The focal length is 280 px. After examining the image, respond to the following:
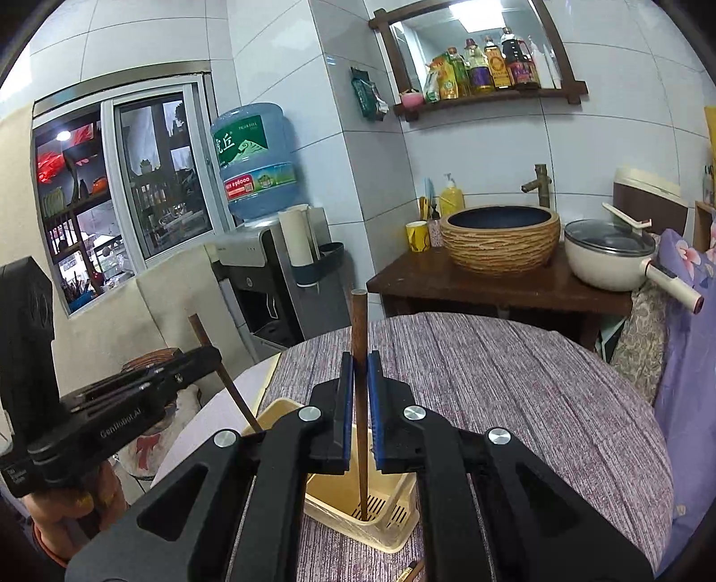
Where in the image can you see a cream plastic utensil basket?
[354,515]

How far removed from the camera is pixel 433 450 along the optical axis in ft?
0.20

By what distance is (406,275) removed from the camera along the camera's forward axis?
2.785 ft

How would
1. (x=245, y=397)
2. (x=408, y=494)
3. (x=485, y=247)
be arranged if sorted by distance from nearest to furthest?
(x=408, y=494)
(x=245, y=397)
(x=485, y=247)

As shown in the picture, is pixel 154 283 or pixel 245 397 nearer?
pixel 245 397

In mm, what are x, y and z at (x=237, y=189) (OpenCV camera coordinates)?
(-381, -314, 765)

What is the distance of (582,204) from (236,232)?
1.24m

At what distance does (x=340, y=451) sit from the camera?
0.07m

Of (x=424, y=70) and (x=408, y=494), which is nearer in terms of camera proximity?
(x=408, y=494)

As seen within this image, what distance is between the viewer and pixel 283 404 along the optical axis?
0.23m

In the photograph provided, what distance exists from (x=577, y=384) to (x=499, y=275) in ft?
1.35

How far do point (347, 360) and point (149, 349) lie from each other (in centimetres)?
97.9

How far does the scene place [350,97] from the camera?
74.7cm

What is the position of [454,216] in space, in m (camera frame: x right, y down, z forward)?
(0.316, -0.242, 0.853)

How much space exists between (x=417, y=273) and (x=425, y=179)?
468mm

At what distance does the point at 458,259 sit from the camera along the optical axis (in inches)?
28.89

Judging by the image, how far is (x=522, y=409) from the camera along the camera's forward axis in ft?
1.01

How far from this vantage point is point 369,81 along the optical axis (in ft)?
2.53
